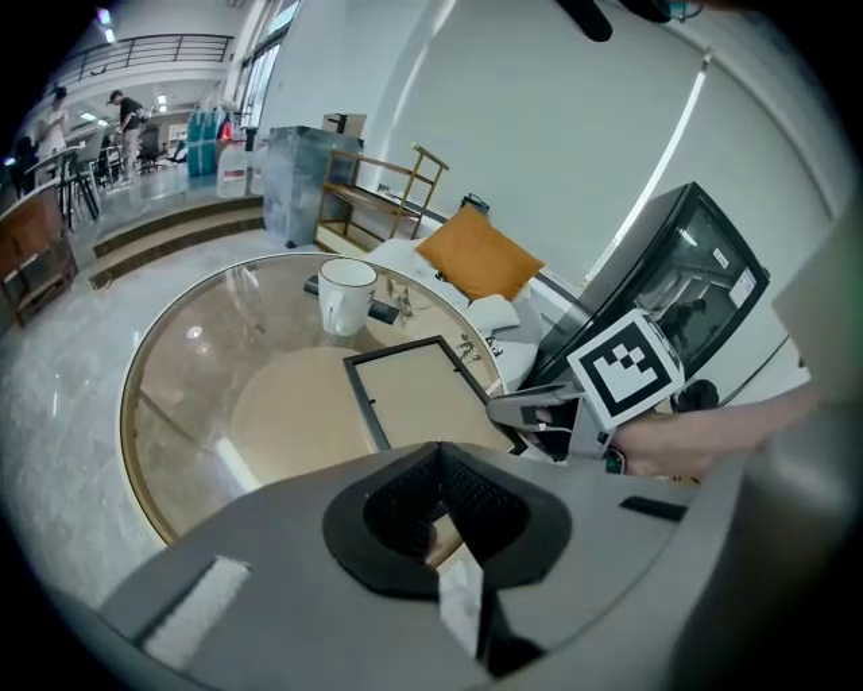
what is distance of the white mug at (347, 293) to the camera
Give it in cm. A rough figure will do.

approximately 23 cm

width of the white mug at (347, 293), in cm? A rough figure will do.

approximately 7 cm

